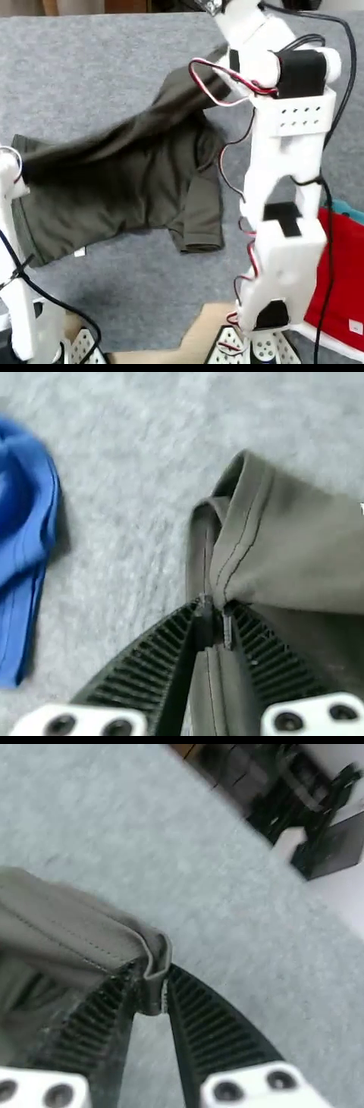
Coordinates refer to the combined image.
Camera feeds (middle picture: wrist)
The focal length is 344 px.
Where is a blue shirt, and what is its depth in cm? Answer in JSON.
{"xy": [19, 545], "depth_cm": 19.6}
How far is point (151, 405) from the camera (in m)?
0.220
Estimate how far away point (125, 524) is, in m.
0.209
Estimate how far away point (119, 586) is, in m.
0.204
